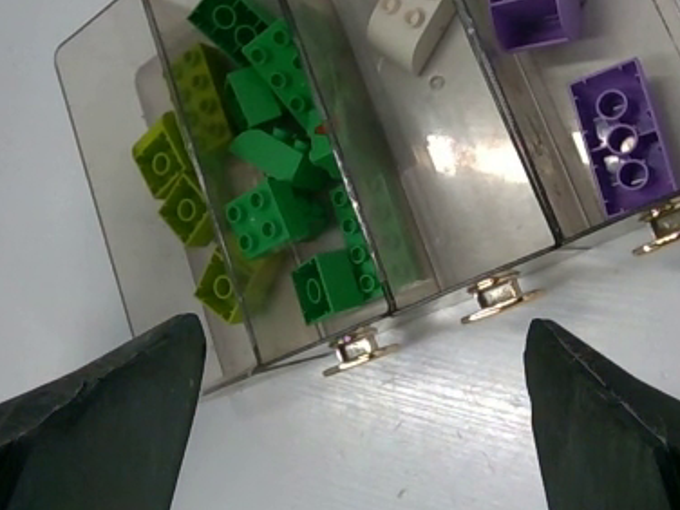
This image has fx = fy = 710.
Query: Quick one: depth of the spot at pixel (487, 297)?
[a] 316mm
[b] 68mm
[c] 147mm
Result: a
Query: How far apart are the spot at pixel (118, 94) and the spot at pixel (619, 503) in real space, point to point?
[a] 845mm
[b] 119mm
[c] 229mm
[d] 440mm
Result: d
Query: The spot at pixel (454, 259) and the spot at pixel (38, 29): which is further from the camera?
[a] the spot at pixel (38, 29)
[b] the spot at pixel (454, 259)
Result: a
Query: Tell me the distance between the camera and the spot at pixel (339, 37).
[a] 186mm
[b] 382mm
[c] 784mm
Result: b
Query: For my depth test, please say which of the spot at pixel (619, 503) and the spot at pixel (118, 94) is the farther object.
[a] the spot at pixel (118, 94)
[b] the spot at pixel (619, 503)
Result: a
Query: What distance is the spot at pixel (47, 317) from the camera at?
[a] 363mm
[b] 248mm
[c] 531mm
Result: c
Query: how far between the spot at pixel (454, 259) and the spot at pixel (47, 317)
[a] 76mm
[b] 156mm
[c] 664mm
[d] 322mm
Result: d
